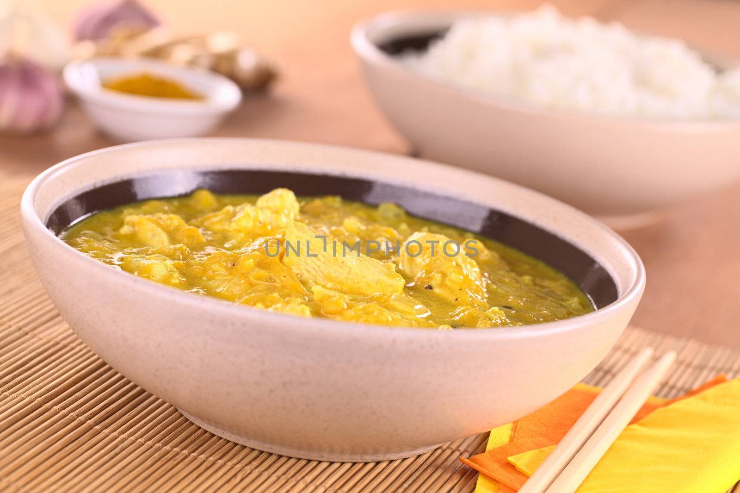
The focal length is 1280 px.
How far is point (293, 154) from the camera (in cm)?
45.1
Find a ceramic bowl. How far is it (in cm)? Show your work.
Position in the image: (328, 357)
Opposite edges: (35, 264), (616, 339)
Size in the image = sqrt((616 - 35)^2 + (339 - 264)^2) = 586 px
True size ≈ 15.5 cm
Distance from the camera = focal length * true size / size in the image = 1280 * 15.5 / 586 = 33.9 cm
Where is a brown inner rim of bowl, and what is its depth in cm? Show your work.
Position in the image: (352, 191)
Opposite edges: (59, 205), (610, 276)
Size in the image = sqrt((610 - 59)^2 + (276 - 205)^2) = 556 px
True size ≈ 18.9 cm
Distance from the camera = focal length * true size / size in the image = 1280 * 18.9 / 556 = 43.5 cm
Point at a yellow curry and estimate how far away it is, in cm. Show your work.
Position in the image: (328, 259)
Opposite edges: (72, 226), (590, 303)
Size in the image = sqrt((590 - 72)^2 + (303 - 226)^2) = 524 px
True size ≈ 15.9 cm
Distance from the camera = focal length * true size / size in the image = 1280 * 15.9 / 524 = 38.8 cm
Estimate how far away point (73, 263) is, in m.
0.332
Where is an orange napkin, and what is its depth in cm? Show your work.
Position in the image: (547, 433)
Opposite edges: (469, 464), (722, 375)
Size in the image = sqrt((722 - 469)^2 + (464 - 375)^2) = 268 px
True size ≈ 8.1 cm
Distance from the camera = focal length * true size / size in the image = 1280 * 8.1 / 268 = 38.7 cm
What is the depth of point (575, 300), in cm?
40.0
